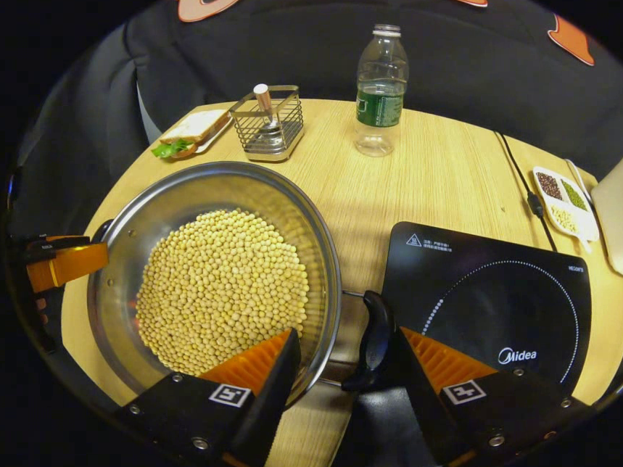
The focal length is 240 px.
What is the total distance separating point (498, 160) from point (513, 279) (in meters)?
0.243

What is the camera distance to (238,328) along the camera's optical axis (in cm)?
16.9

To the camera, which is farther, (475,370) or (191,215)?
(191,215)

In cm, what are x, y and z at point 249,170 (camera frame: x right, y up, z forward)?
(-5.5, 6.1, 18.9)

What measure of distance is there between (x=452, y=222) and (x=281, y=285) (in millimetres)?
185

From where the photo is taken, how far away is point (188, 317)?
0.175 m

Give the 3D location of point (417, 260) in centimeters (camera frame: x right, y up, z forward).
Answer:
(8.4, -2.5, 16.9)

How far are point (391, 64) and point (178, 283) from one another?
320 mm

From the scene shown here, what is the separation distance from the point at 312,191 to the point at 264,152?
94 mm

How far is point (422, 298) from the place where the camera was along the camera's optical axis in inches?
5.97

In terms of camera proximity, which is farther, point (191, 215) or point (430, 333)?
point (191, 215)

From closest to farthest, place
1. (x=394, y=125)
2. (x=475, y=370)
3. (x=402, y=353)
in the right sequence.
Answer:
(x=475, y=370) → (x=402, y=353) → (x=394, y=125)

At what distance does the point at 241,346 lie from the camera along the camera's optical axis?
16.0cm

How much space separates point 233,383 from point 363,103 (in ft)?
0.956

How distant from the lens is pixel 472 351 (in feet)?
0.397

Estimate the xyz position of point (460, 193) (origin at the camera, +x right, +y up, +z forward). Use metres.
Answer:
(0.176, 0.054, 0.231)

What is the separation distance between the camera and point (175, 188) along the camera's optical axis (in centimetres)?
19.9

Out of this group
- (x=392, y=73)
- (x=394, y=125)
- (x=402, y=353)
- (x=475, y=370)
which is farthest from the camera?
(x=394, y=125)

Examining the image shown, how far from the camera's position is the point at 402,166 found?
26.5cm

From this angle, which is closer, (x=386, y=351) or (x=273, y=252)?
(x=386, y=351)

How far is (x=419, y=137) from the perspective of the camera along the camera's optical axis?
11.85 inches

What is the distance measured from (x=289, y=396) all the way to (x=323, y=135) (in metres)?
0.349

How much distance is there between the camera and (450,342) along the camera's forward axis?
0.129 metres
